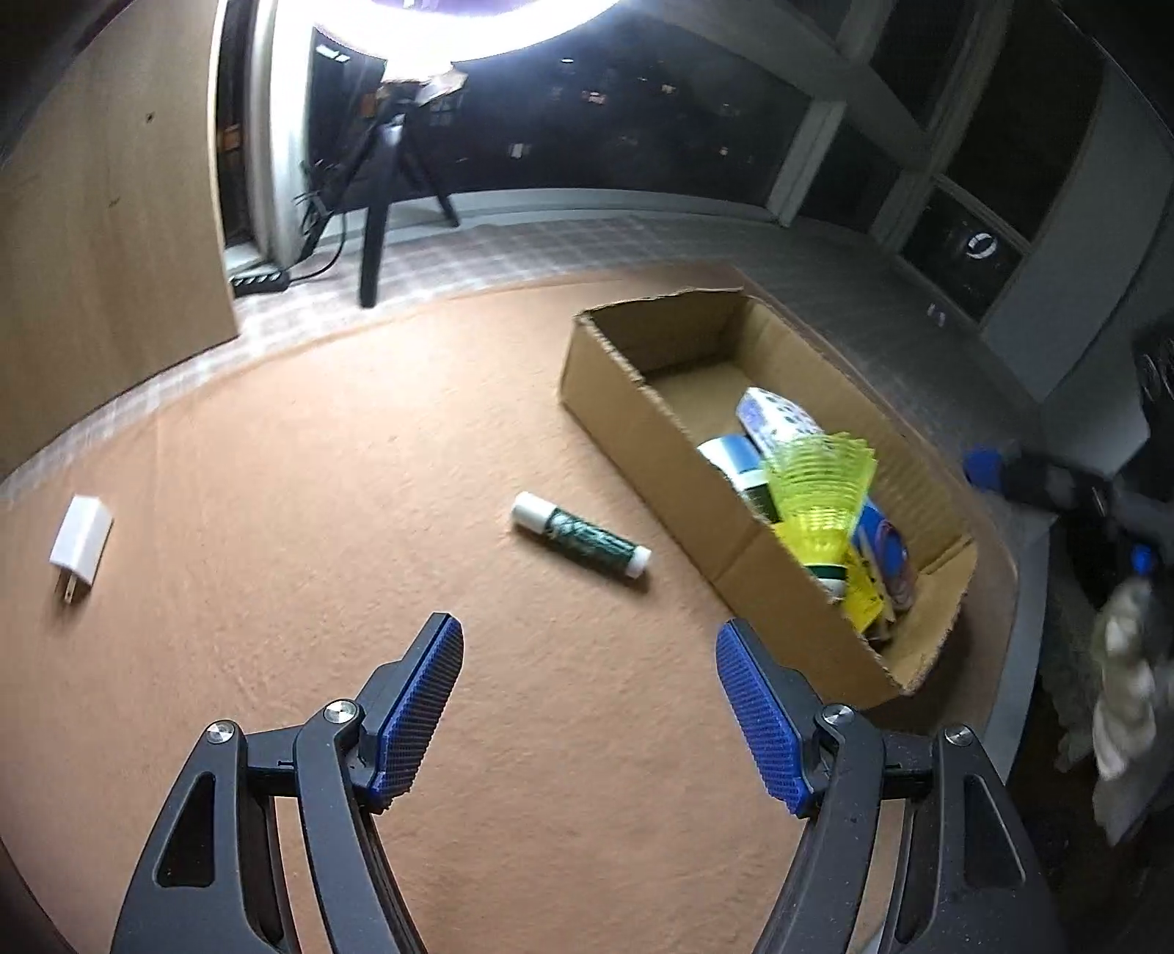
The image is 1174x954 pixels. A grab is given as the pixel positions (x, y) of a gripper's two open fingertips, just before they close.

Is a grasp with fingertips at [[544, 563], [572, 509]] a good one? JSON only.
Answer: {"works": true}

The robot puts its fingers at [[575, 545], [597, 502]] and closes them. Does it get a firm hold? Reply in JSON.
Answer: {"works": false, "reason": "finger_hits_object"}

